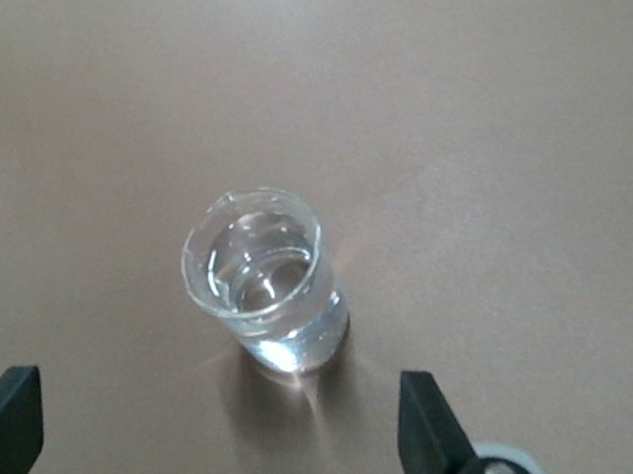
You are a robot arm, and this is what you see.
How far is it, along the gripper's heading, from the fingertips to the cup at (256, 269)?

96 millimeters

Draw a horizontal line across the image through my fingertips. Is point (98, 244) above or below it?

above

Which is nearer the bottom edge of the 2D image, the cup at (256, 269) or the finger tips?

the finger tips

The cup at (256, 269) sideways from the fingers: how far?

8 millimeters to the right

